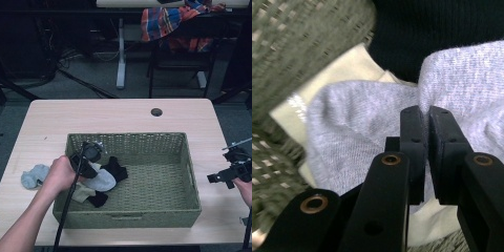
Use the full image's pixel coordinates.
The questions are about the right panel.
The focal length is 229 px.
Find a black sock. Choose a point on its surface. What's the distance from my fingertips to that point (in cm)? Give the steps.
Where the fingertips would meet: at (428, 130), depth ≈ 11.2 cm
Black sock: at (437, 25), depth ≈ 13.4 cm
Forward = object depth - fingertip depth = 13.4 - 11.2 = 2.2 cm
Right of the fingertips ≈ 0.7 cm
Down from the fingertips ≈ -6.1 cm
Straight-line distance = sqrt(forward^2 + right^2 + down^2) = sqrt(2.2^2 + 0.7^2 + (-6.1)^2) = 6.5 cm
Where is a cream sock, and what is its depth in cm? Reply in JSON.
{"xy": [343, 68], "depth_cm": 15.0}
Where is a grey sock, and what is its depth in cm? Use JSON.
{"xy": [501, 93], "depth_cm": 13.2}
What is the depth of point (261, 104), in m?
0.168
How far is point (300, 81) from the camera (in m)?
0.166
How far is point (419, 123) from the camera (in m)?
0.101
